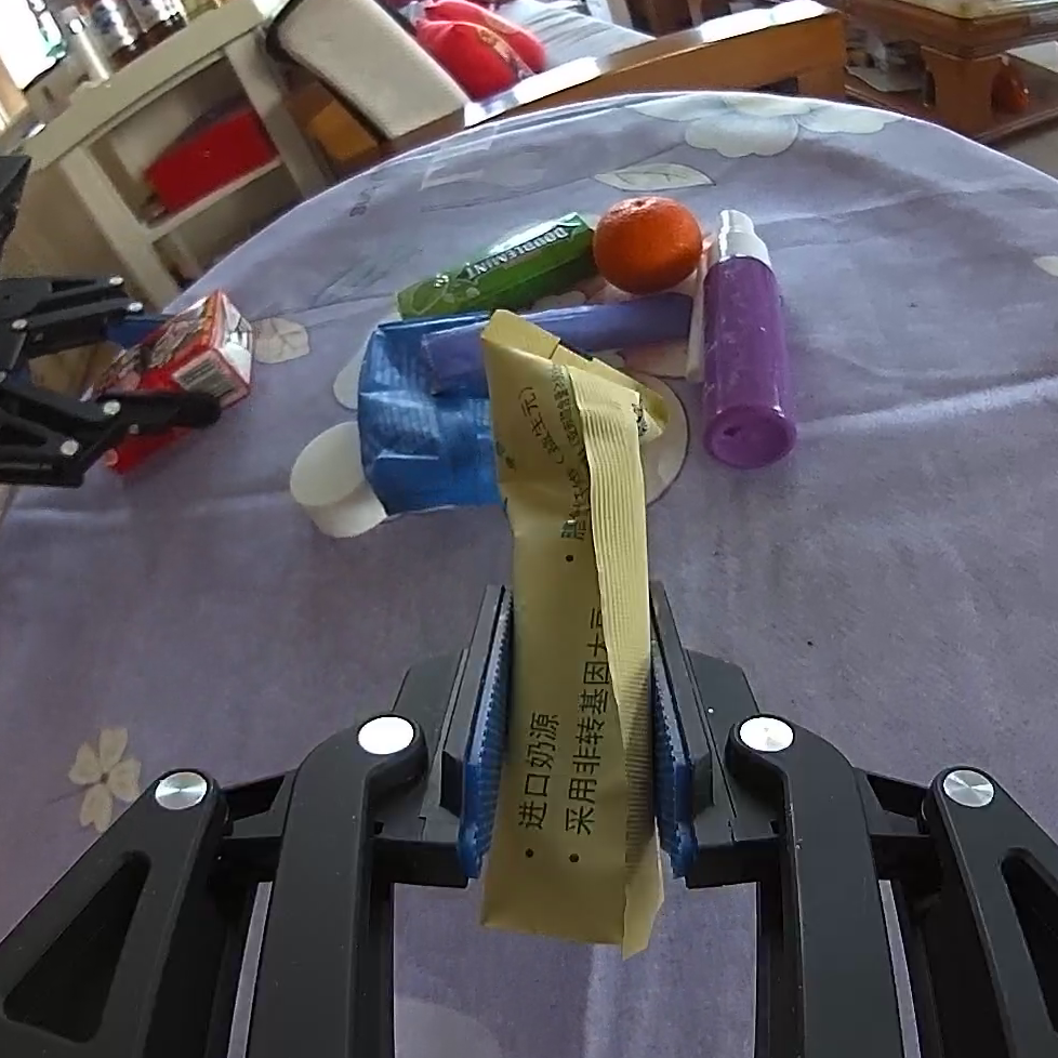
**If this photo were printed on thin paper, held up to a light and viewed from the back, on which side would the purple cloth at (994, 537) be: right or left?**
left

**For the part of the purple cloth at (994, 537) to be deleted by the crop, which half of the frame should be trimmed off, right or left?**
right

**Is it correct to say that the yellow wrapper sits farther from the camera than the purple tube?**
no

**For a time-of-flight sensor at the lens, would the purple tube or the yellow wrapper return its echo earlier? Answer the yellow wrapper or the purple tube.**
the yellow wrapper

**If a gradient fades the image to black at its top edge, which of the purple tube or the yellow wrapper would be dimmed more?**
the purple tube

